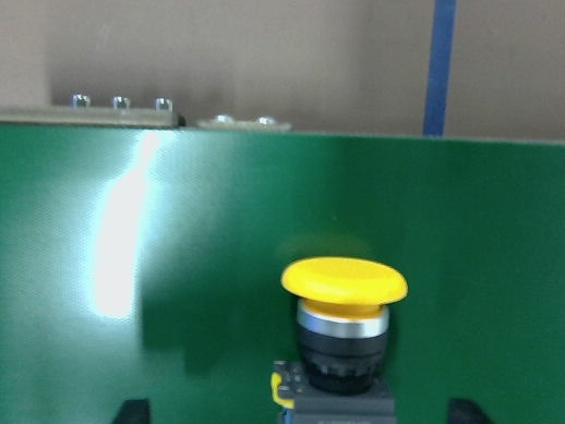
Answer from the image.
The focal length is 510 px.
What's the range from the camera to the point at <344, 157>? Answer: About 17.6 cm
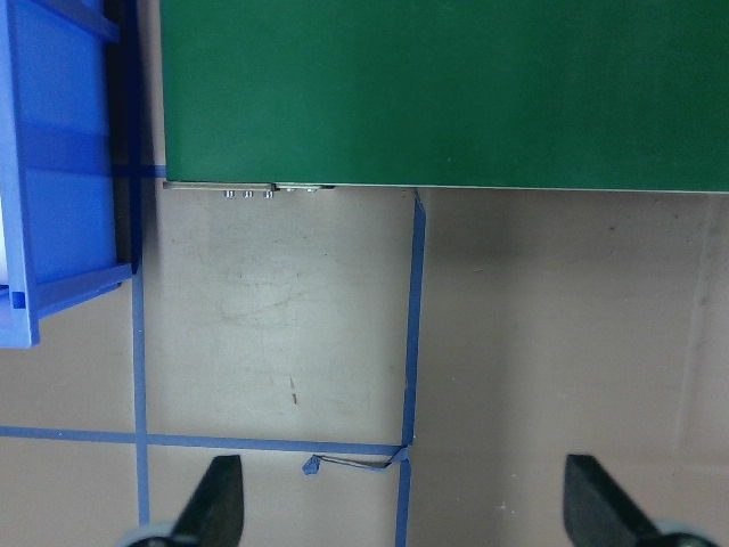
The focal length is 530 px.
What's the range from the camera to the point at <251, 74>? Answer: About 36.0 cm
